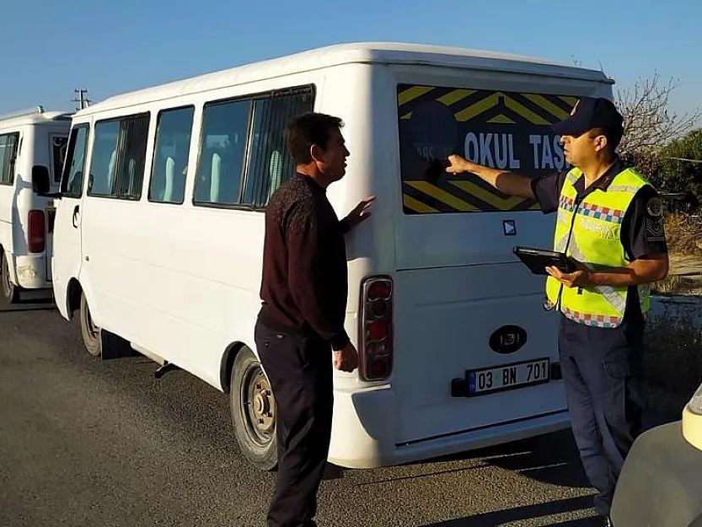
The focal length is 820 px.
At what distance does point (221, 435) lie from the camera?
18.5 ft

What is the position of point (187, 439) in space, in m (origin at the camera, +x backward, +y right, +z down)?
(-5.56, -1.09, 1.18)

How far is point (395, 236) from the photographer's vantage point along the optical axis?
397cm

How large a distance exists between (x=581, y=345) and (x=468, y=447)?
3.36 feet

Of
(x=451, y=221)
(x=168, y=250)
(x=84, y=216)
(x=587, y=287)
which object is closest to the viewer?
(x=587, y=287)

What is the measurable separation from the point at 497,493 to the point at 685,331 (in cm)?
333

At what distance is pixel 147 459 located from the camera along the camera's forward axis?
524 centimetres

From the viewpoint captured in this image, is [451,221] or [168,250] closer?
[451,221]

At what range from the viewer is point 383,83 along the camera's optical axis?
3.95m

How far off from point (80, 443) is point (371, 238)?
2833 millimetres

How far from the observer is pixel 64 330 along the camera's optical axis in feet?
30.4

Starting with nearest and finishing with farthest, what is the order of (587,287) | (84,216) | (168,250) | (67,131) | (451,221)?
(587,287), (451,221), (168,250), (84,216), (67,131)

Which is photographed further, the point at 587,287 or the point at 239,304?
the point at 239,304

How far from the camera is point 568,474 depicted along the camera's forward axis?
4845 millimetres

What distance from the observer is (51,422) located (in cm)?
600

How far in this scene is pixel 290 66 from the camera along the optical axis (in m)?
4.35

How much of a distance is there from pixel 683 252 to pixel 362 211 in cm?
1287

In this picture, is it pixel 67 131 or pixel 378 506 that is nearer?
pixel 378 506

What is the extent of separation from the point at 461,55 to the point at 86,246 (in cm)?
421

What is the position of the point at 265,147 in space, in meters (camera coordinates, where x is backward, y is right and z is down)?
(-4.62, -0.48, -0.65)

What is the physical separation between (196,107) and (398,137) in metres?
1.80

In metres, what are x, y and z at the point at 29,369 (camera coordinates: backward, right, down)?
(-7.54, -2.90, 0.96)

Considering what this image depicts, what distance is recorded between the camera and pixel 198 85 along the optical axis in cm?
530
